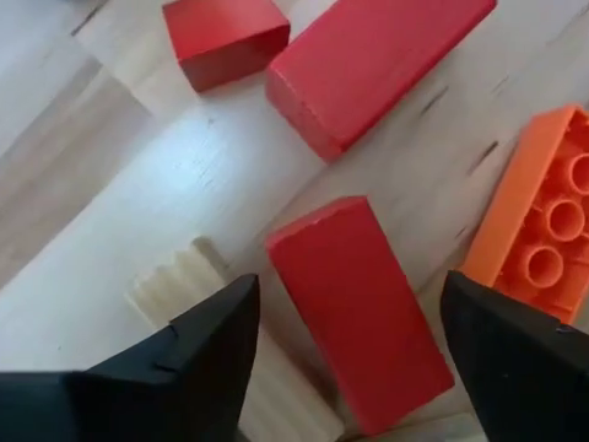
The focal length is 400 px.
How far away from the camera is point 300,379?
119 mm

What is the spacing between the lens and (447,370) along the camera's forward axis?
0.108m

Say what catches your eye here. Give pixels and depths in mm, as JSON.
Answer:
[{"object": "longer red block", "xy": [376, 55], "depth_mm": 102}, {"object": "orange studded brick", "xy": [554, 210], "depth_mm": 121}, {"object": "plain red block", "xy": [358, 306], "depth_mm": 104}, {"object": "small red cube", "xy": [222, 36], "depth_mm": 109}, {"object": "worktop", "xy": [15, 233], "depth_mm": 123}]

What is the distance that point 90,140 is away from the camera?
124 millimetres

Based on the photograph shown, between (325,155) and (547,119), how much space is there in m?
0.073

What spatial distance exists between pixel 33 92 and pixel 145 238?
5.4cm

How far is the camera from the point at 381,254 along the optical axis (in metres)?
0.104

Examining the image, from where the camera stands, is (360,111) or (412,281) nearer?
(360,111)

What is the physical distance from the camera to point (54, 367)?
0.126m

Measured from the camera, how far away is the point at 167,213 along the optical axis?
128 millimetres

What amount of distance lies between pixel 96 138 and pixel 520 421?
131 millimetres

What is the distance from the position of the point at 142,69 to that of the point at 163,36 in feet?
0.040

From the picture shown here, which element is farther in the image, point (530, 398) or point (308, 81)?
point (308, 81)

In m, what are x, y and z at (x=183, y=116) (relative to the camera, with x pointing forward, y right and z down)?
(0.127, -0.035, -0.033)

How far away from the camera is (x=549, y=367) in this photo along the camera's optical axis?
0.061 meters

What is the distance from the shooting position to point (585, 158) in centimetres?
11.9

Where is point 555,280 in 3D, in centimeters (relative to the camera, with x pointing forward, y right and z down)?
(11.8, 8.1, 1.8)

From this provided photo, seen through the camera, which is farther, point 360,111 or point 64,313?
point 64,313
